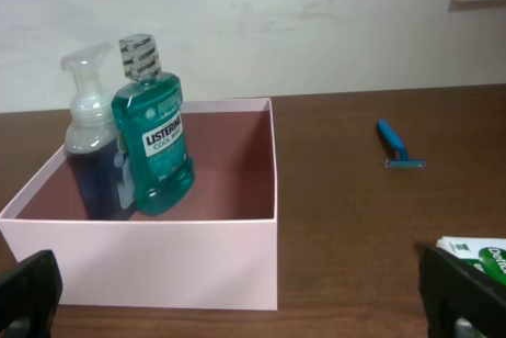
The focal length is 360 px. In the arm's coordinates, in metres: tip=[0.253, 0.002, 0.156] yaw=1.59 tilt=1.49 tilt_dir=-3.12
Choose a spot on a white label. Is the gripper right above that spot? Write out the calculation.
White label: pixel (159, 138)
Going straight down, the gripper lands: below the image
Gap right in the image ≈ -0.074 m
Gap up in the image ≈ 0.226 m
Image right, in the arm's axes = (cos(yaw), sin(yaw)) = (cos(1.59), sin(1.59)) = (-0.019, 1.000)
Image up, in the arm's axes = (-sin(yaw), cos(yaw)) = (-1.000, -0.019)
Move = gap right * image right + gap up * image up = -0.074 * (-0.019, 1.000) + 0.226 * (-1.000, -0.019) = (-0.225, -0.078) m
Target = tip + move = (0.253, 0.002) + (-0.225, -0.078) = (0.028, -0.076) m
Distance to move = sqrt((-0.225)^2 + (-0.078)^2) = 0.238 m
Lined up (within 0.02 m)? 0.238 >= 0.02, so no
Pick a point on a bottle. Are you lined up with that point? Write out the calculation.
Bottle: pixel (147, 102)
Going straight down, the gripper lands: below the image
Gap right in the image ≈ -0.078 m
Gap up in the image ≈ 0.224 m
Image right, in the arm's axes = (cos(yaw), sin(yaw)) = (cos(1.59), sin(1.59)) = (-0.019, 1.000)
Image up, in the arm's axes = (-sin(yaw), cos(yaw)) = (-1.000, -0.019)
Move = gap right * image right + gap up * image up = -0.078 * (-0.019, 1.000) + 0.224 * (-1.000, -0.019) = (-0.223, -0.082) m
Target = tip + move = (0.253, 0.002) + (-0.223, -0.082) = (0.030, -0.080) m
Distance to move = sqrt((-0.223)^2 + (-0.082)^2) = 0.238 m
Lined up (within 0.02 m)? 0.238 >= 0.02, so no
